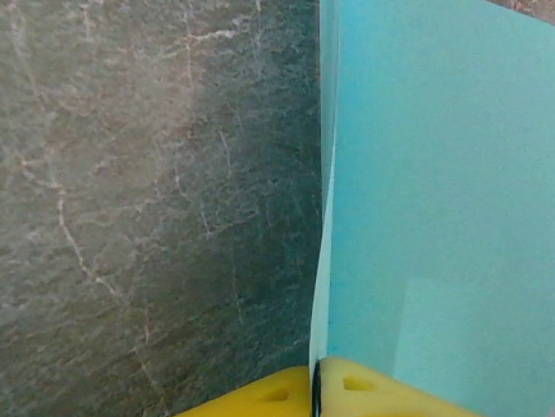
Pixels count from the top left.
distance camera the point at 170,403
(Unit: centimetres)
~9.2 centimetres
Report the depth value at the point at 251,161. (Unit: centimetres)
~9.8 centimetres
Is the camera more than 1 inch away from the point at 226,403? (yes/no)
Yes
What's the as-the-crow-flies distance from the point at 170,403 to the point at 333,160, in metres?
~0.057 metres
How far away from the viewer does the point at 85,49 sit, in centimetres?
~7.4 centimetres
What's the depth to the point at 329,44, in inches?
~4.2 inches
